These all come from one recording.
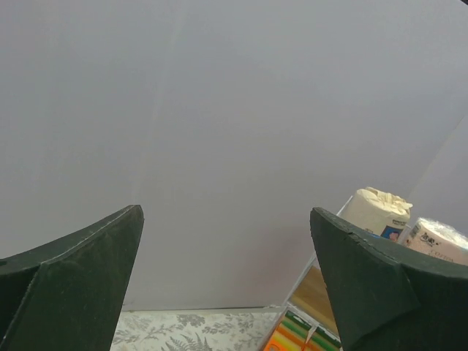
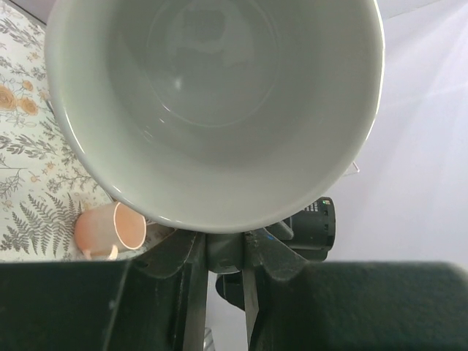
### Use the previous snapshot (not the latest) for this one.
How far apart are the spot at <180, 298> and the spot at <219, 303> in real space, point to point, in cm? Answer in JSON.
{"answer_cm": 13.0}

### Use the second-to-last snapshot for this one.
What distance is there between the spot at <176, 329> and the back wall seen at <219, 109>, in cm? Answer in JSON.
{"answer_cm": 59.3}

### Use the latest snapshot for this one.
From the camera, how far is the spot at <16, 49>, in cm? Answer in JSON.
{"answer_cm": 46.6}

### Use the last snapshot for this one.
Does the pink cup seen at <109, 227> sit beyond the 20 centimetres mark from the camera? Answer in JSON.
{"answer": true}

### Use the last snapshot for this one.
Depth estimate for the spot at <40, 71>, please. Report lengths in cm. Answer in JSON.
{"answer_cm": 50.2}

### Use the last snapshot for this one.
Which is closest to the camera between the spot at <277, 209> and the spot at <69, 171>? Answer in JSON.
{"answer": "spot at <277, 209>"}

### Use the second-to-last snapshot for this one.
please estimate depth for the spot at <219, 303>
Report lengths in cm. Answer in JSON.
{"answer_cm": 89.3}

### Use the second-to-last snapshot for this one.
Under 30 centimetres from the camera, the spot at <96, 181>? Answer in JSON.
{"answer": false}

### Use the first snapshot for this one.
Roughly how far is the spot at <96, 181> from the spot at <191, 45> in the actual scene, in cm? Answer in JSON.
{"answer_cm": 33.8}

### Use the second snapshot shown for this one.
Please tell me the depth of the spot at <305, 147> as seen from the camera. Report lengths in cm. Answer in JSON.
{"answer_cm": 10.0}

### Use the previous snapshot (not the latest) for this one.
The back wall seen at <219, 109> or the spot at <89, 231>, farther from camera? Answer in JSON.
{"answer": "back wall seen at <219, 109>"}

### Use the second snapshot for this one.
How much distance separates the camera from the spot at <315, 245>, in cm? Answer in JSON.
{"answer_cm": 28.4}

